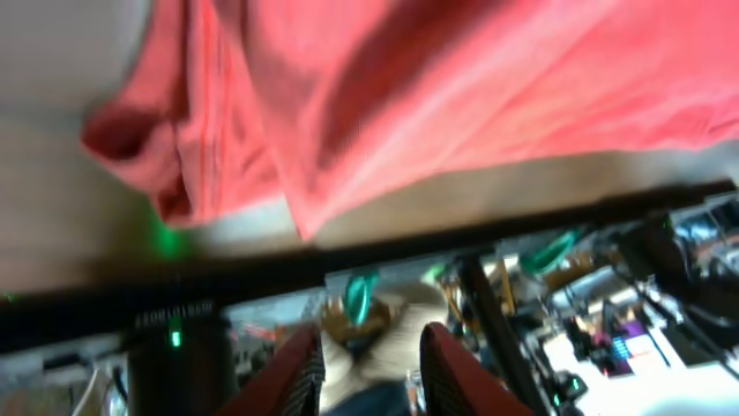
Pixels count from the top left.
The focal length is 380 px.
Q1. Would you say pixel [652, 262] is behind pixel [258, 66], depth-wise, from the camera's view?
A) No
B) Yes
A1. B)

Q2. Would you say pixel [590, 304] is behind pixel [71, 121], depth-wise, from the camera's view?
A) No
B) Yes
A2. B)

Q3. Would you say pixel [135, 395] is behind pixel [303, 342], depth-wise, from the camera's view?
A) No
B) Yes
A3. B)

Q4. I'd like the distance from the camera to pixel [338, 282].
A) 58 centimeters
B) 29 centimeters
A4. B)

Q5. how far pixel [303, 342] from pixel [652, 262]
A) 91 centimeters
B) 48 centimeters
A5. B)

